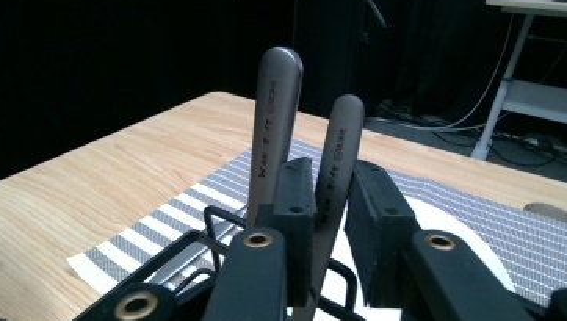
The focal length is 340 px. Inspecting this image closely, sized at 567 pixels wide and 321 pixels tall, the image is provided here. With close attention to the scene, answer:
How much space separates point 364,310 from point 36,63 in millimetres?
1116

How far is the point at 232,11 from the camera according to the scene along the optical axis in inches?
54.92

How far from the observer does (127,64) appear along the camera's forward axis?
119.4 centimetres

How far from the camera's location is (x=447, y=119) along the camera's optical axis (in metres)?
1.906

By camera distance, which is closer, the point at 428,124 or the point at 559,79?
the point at 559,79

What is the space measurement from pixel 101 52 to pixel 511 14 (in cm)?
174.1

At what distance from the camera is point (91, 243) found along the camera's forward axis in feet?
1.057

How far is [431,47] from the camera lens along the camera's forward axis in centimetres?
182.8

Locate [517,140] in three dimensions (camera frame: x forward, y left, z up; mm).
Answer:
(1750, -1252, 109)

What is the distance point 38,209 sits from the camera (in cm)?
36.5

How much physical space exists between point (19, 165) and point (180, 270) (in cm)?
100.8

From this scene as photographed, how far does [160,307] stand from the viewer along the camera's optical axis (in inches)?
2.22

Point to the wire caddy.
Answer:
(205,243)

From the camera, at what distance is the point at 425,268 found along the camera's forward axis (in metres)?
0.061

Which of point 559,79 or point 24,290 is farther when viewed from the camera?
point 559,79

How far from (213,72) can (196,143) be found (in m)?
1.100

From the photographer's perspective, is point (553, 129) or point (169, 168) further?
point (553, 129)

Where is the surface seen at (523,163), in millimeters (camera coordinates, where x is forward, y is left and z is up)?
(1565, -1152, -15)
